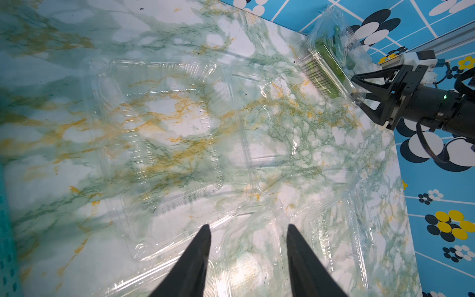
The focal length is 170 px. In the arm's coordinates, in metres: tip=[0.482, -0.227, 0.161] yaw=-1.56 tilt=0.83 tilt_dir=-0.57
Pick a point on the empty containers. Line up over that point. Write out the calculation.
Empty containers: pixel (165, 134)
Where the gripper would land: (187, 202)
Error right in the image ≈ -0.033 m
Error up in the image ≈ 0.081 m
Image right, in the arm's axes = (cos(yaw), sin(yaw)) = (cos(-1.56), sin(-1.56)) = (0.011, -1.000)
Image up, in the arm's axes = (-sin(yaw), cos(yaw)) = (1.000, 0.011)
Move = error right × image right + error up × image up = -0.033 × (0.011, -1.000) + 0.081 × (1.000, 0.011) = (0.081, 0.034) m
Target = tip + move = (0.482, -0.227) + (0.081, 0.034) = (0.563, -0.193) m
Length of the move = √(0.081² + 0.034²) = 0.088 m
Lined up to begin with (within 0.02 m)? 0.088 ≥ 0.02, so no
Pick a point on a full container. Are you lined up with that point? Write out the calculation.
Full container: pixel (331, 46)
Where the gripper would land: (187, 202)
Error right in the image ≈ 0.269 m
Error up in the image ≈ 0.287 m
Image right, in the arm's axes = (cos(yaw), sin(yaw)) = (cos(-1.56), sin(-1.56)) = (0.011, -1.000)
Image up, in the arm's axes = (-sin(yaw), cos(yaw)) = (1.000, 0.011)
Move = error right × image right + error up × image up = 0.269 × (0.011, -1.000) + 0.287 × (1.000, 0.011) = (0.290, -0.266) m
Target = tip + move = (0.482, -0.227) + (0.290, -0.266) = (0.772, -0.493) m
Length of the move = √(0.290² + (-0.266)²) = 0.394 m
Lined up (within 0.02 m)? 0.394 ≥ 0.02, so no
